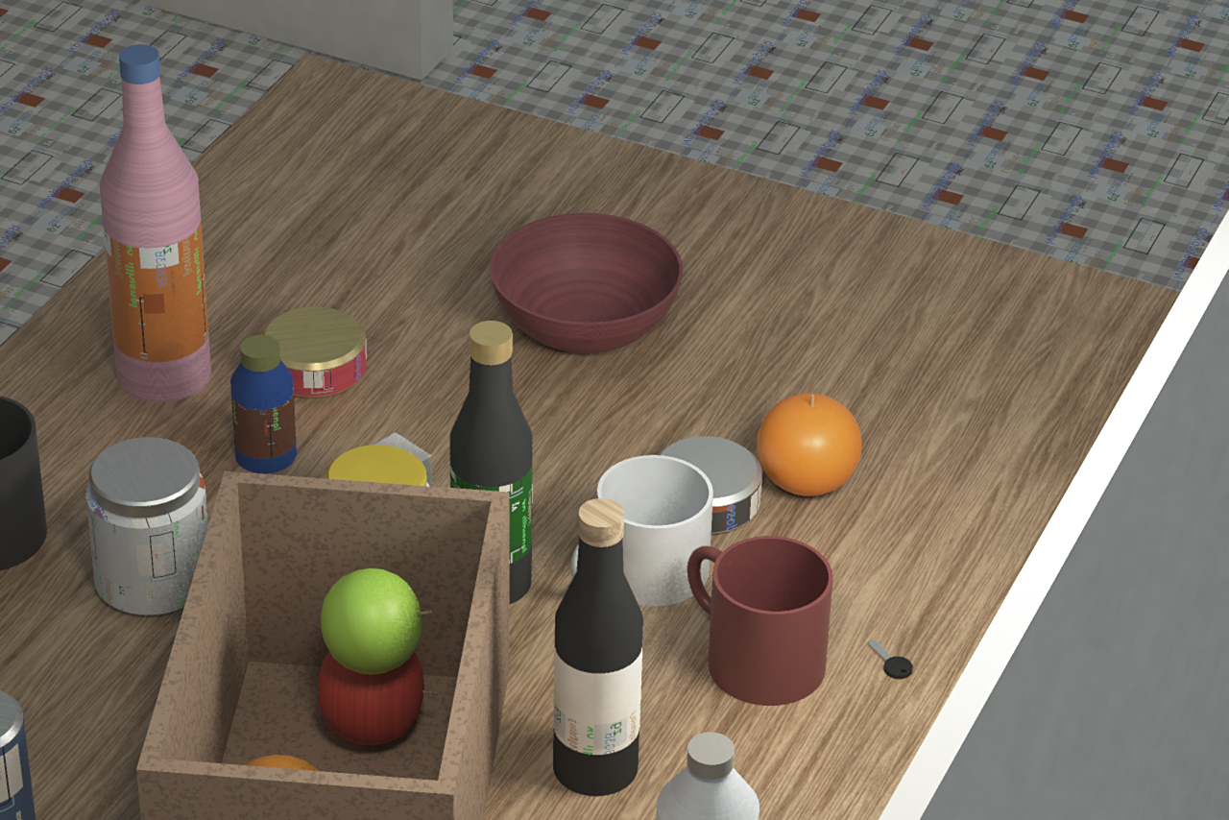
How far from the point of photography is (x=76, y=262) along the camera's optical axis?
159.12 inches

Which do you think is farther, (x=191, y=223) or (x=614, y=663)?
(x=191, y=223)

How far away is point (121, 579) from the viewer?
2.41 metres

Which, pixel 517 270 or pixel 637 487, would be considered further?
pixel 517 270

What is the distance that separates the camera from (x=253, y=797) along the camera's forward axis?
2.07 meters

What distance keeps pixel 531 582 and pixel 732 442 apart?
0.20 m

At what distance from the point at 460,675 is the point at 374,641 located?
107 millimetres

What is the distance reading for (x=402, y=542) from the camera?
2.31m

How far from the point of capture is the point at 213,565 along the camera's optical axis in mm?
2223

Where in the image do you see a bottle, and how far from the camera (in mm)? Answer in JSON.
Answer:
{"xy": [496, 444], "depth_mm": 2364}

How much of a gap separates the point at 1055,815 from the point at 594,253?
2.513ft

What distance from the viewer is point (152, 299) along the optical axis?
2579 millimetres

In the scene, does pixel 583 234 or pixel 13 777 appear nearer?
pixel 13 777

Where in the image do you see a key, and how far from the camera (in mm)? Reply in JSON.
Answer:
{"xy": [892, 663], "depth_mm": 2406}

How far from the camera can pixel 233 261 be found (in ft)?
9.18

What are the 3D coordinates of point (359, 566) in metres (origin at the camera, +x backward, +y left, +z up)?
(-2.330, 0.180, -0.110)

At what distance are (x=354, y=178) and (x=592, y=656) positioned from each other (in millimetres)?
806

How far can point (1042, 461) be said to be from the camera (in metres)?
2.60

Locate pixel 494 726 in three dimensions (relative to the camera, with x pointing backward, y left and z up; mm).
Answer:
(-2302, 84, -221)
